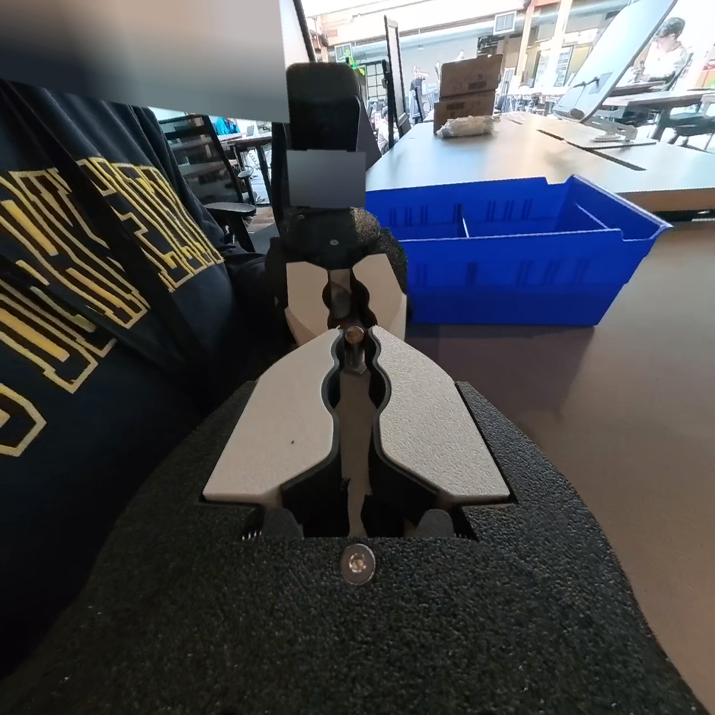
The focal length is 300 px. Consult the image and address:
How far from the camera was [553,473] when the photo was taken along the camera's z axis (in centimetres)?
6.6

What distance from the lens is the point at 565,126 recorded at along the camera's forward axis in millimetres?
1180

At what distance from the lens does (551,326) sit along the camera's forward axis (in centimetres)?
32.0

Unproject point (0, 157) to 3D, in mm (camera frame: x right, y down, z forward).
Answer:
(-189, -106, 159)

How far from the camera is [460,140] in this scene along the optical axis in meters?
1.225

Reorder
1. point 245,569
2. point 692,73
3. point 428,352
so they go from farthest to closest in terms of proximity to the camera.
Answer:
point 692,73 > point 428,352 > point 245,569

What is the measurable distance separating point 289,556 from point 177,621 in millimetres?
16

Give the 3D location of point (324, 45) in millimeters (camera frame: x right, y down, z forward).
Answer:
(-487, -4612, 4436)

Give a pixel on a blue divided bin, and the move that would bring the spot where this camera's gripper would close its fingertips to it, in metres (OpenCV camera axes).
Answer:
(522, 278), offset (0.157, -0.064, 0.141)

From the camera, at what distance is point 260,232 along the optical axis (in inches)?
82.60

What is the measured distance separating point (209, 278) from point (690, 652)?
372 mm

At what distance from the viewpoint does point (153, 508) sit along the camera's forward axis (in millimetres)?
60

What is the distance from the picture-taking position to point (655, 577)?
15.5 centimetres

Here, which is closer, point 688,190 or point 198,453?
point 198,453

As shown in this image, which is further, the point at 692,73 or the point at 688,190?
the point at 692,73

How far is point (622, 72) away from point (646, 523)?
974mm

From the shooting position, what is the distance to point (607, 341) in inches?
11.51

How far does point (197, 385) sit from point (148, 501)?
17.9cm
